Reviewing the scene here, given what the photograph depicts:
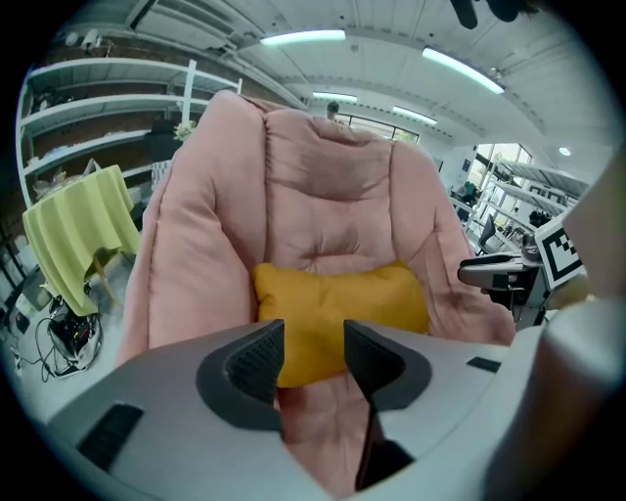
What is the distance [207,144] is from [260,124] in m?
0.14

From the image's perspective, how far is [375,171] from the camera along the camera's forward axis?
34.8cm

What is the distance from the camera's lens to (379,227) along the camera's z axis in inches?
14.89

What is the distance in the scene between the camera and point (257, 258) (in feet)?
0.85

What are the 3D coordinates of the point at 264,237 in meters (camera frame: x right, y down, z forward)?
(-0.095, -0.020, 0.265)

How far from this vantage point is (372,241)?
376mm

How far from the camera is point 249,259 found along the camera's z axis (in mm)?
246

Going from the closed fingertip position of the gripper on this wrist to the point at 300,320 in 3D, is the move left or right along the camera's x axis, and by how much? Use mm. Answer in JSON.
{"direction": "left", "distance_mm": 26}

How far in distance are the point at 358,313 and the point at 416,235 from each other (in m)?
0.29

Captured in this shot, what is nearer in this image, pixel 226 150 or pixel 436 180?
pixel 226 150

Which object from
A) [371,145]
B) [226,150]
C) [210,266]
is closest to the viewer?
[210,266]

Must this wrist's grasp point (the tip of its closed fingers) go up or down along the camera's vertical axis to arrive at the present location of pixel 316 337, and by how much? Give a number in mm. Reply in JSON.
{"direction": "down", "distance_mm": 55}

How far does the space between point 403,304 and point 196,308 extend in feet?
0.96

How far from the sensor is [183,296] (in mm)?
106

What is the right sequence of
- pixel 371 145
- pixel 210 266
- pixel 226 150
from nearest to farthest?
pixel 210 266 → pixel 226 150 → pixel 371 145

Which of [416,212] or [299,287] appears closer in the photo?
[299,287]

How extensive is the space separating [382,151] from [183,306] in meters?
0.50

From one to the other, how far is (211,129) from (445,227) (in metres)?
0.53

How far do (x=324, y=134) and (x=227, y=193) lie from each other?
10.02 inches

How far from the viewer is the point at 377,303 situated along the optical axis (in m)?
0.21

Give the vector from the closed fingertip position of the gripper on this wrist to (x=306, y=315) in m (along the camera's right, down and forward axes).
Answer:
(-0.019, 0.027, 0.057)

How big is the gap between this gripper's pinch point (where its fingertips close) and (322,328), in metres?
0.07

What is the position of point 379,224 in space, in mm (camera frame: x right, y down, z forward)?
(169, -64, 378)

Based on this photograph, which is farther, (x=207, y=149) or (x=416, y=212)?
(x=416, y=212)

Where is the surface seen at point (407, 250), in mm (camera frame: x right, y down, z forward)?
(251, 8, 371)

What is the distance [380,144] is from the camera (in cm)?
34.1

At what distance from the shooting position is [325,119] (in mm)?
291
